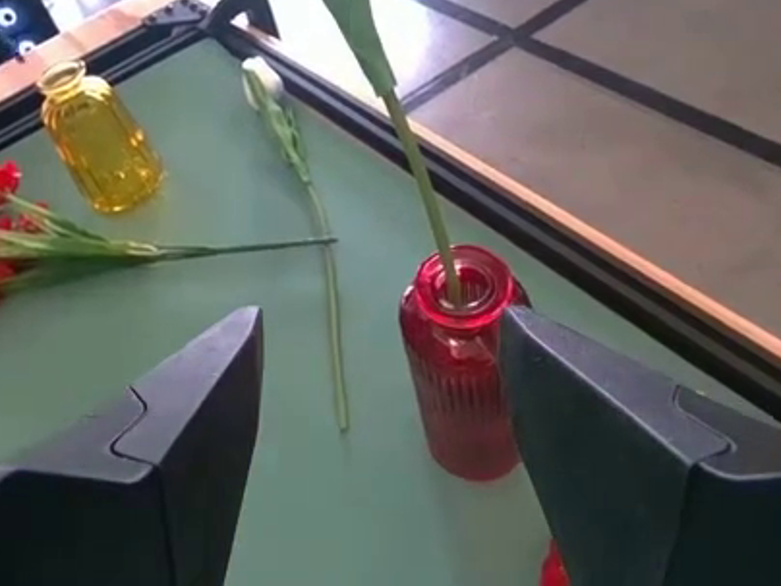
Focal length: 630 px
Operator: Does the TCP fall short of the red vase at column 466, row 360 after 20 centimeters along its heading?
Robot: No.
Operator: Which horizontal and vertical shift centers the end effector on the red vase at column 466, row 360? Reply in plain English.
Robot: 3.6 centimeters right and 6.7 centimeters down, roughly.
